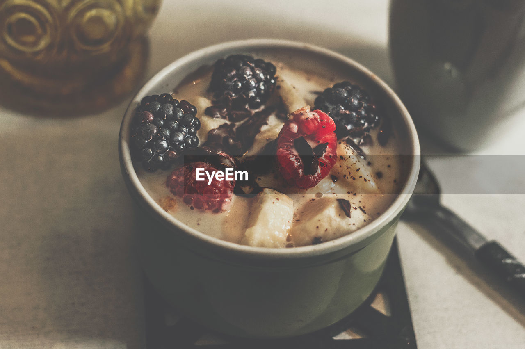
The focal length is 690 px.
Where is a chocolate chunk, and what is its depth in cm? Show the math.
Position in the image: (307, 156)
Endpoints: (298, 137), (314, 174)
Apparent size = √((314 − 298)² + (174 − 137)²) = 40 px
True size ≈ 1.2 cm
Depth = focal length × true size / apparent size = 690 × 1.2 / 40 = 20.7 cm
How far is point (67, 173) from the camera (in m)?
0.289
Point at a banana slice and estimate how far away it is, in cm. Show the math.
Position in the image: (325, 221)
Endpoints: (290, 231), (365, 212)
Apparent size = √((365 − 290)² + (231 − 212)²) = 77 px
True size ≈ 2.4 cm
Depth = focal length × true size / apparent size = 690 × 2.4 / 77 = 21.5 cm
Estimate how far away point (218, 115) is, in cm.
23.6
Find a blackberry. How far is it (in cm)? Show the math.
Position in the image: (163, 131)
Endpoints: (144, 168), (180, 101)
Apparent size = √((180 − 144)² + (168 − 101)²) = 76 px
True size ≈ 2.4 cm
Depth = focal length × true size / apparent size = 690 × 2.4 / 76 = 21.8 cm
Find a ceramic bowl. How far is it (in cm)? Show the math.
Position in the image: (255, 270)
Endpoints: (232, 333), (322, 50)
Apparent size = √((322 − 232)² + (333 − 50)²) = 297 px
True size ≈ 9.4 cm
Depth = focal length × true size / apparent size = 690 × 9.4 / 297 = 21.8 cm
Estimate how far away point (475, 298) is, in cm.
26.1
